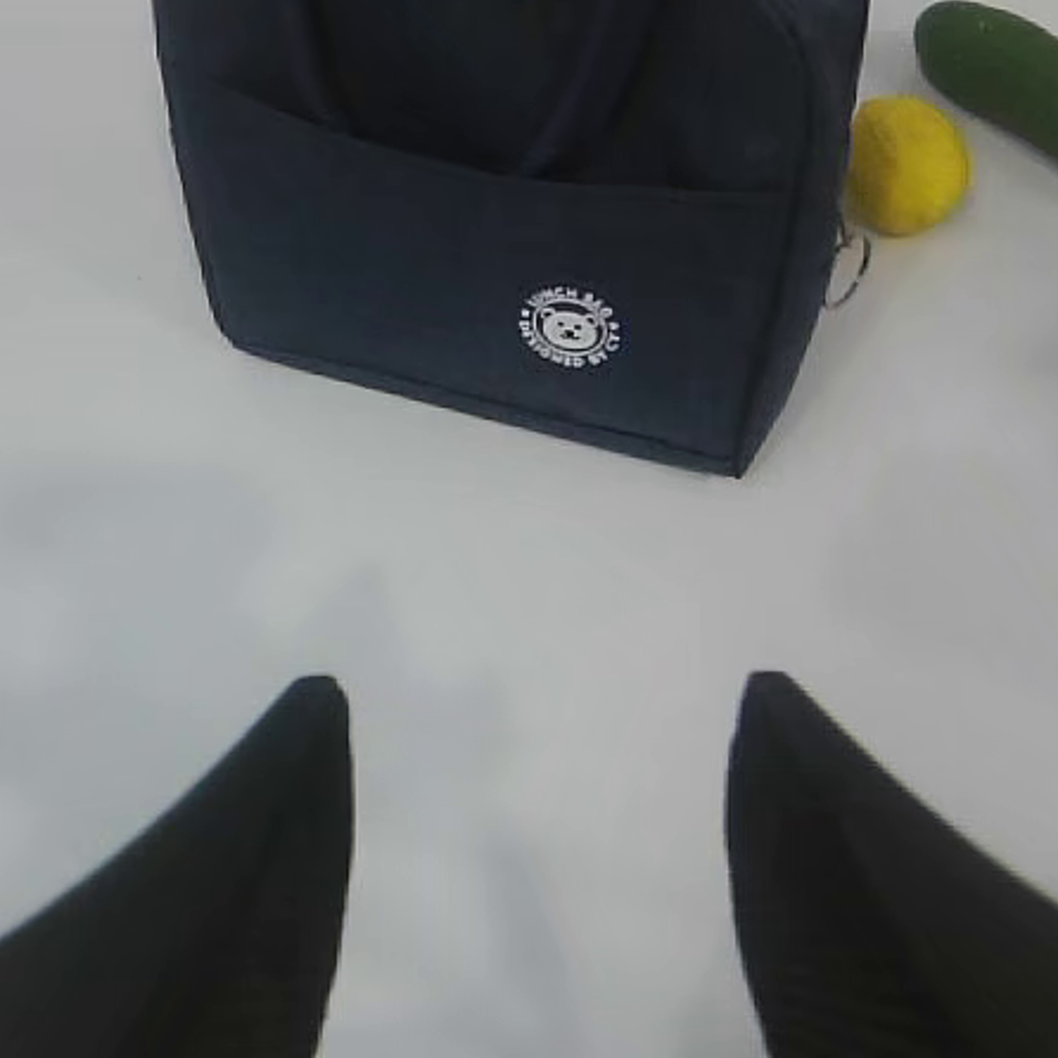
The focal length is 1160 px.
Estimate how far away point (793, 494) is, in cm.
42.6
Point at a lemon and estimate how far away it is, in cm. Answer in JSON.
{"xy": [909, 164], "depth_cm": 48.5}
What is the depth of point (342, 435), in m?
0.448
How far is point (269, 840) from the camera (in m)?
0.088
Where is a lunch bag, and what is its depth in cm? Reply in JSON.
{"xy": [506, 157], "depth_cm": 35.1}
